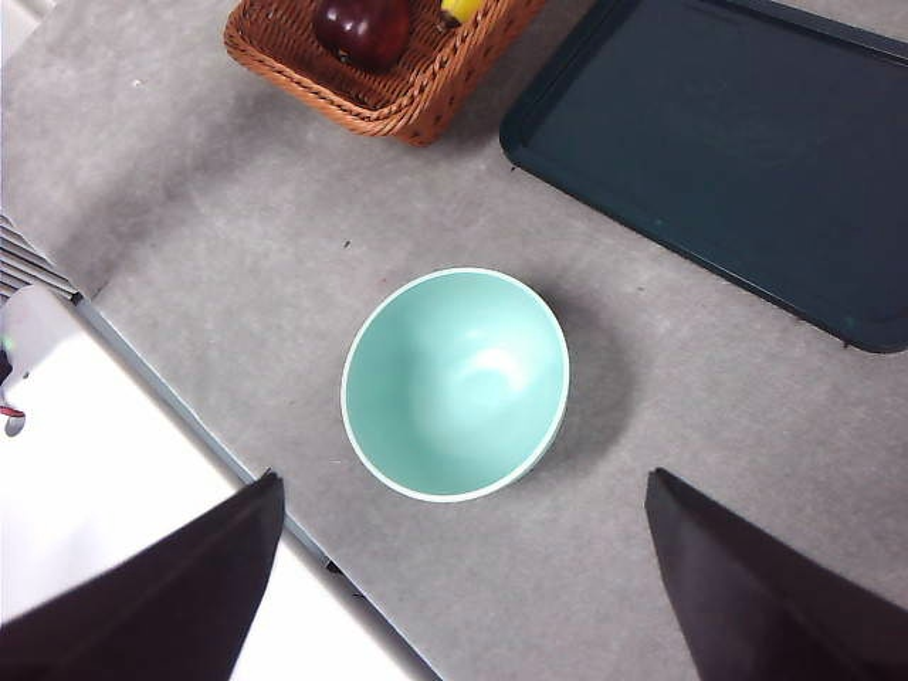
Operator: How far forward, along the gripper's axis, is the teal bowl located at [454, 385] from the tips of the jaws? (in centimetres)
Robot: 23.0
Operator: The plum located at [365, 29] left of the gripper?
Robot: Yes.
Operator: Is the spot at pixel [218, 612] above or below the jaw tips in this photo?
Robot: Below.
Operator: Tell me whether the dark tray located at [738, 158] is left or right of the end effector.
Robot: right
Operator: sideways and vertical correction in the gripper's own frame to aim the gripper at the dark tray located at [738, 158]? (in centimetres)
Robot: right by 15.4, then up by 3.6
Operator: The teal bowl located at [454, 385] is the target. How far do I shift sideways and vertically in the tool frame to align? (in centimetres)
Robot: left by 0.7, then down by 8.7
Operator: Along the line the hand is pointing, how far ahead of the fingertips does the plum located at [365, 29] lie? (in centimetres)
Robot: 36.1
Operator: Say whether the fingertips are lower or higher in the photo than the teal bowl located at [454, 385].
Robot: Lower.
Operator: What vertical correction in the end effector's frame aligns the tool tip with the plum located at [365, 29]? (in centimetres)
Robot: up by 10.9
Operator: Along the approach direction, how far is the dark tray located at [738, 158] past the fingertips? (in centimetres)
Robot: 27.0
